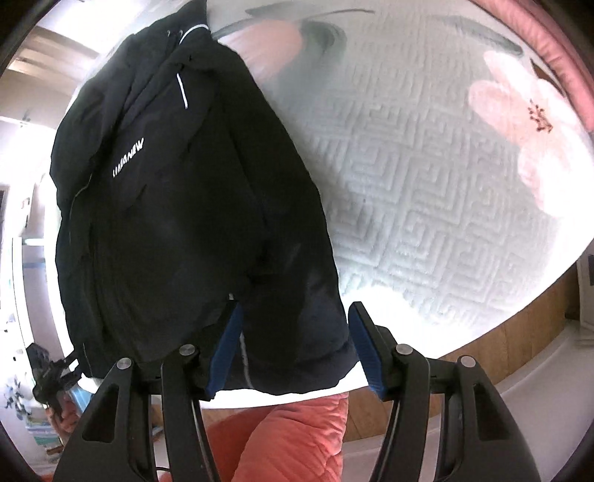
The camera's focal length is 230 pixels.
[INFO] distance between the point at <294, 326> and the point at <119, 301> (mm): 216
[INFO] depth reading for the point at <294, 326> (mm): 146
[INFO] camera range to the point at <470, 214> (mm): 119
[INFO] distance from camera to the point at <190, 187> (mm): 177
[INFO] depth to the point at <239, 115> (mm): 165
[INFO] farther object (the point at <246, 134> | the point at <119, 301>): point at <119, 301>
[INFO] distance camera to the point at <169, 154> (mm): 189
